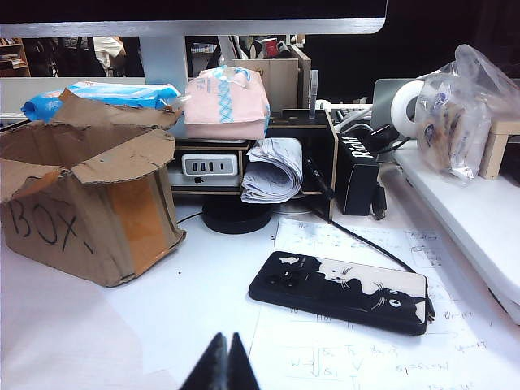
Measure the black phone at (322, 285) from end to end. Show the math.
True size ≈ 16.4 cm
Edges: (258, 272), (426, 306)
Apparent size = √((426 − 258)² + (306 − 272)²) = 171 px
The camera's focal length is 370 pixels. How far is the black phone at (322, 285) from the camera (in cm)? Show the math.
Distance from the camera = focal length × true size / apparent size = 370 × 16.4 / 171 = 35.5 cm
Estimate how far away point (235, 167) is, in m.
0.500
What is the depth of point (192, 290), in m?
0.389
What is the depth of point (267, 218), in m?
0.513
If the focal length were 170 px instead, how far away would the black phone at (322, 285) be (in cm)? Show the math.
Distance from the camera = focal length × true size / apparent size = 170 × 16.4 / 171 = 16.3 cm
